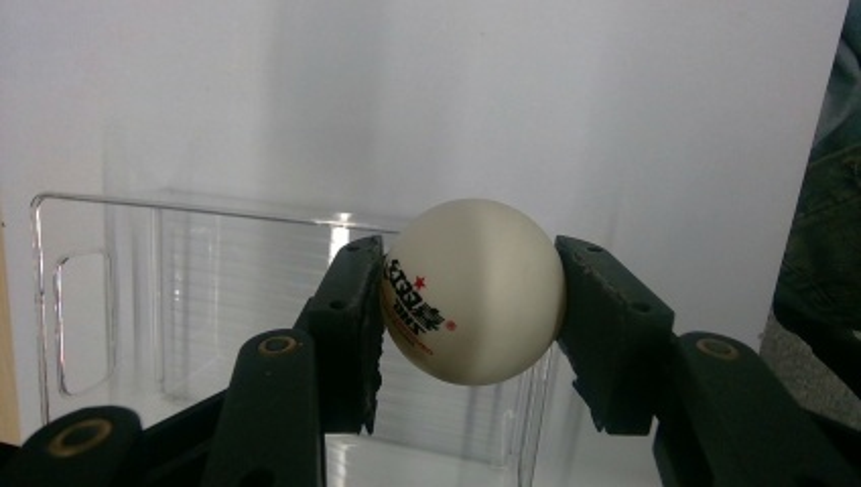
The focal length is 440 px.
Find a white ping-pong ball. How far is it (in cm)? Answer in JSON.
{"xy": [472, 289], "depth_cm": 7.1}
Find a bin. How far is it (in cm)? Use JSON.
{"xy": [102, 295], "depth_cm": 30.9}
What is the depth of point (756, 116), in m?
0.220
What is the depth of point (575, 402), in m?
0.263
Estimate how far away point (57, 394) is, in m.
0.335
